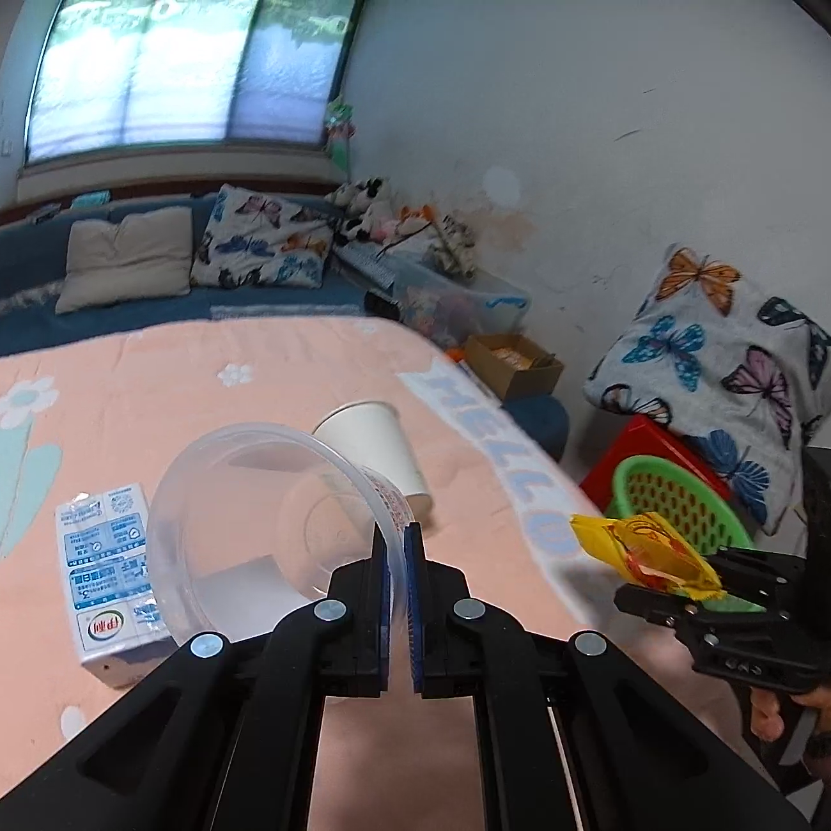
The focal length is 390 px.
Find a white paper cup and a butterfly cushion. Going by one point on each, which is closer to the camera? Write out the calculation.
White paper cup: pixel (377, 448), depth ≈ 26.4 cm
Butterfly cushion: pixel (725, 378), depth ≈ 58.2 cm
Comparison: 26.4 < 58.2
Closer to the camera: white paper cup
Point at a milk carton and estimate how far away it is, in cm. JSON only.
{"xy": [108, 576], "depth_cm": 15.6}
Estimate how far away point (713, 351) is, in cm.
60.2
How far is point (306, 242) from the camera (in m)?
1.604
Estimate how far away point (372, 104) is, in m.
1.654
